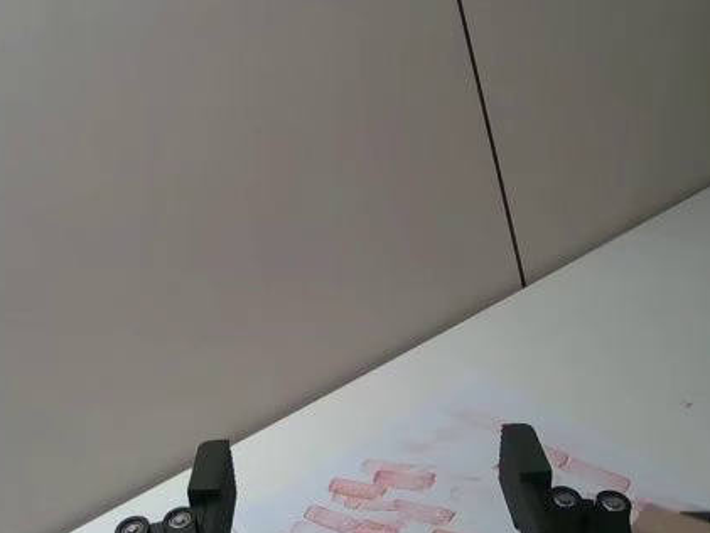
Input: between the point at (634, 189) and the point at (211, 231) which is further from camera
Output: I'd go with the point at (634, 189).
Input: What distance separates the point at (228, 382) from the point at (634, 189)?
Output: Around 432mm.
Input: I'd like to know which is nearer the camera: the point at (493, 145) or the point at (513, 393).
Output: Looks like the point at (513, 393).
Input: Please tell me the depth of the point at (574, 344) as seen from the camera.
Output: The depth is 491mm.
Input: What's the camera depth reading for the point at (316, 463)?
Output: Around 432mm.
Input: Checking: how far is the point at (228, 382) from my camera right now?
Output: 473mm, roughly.
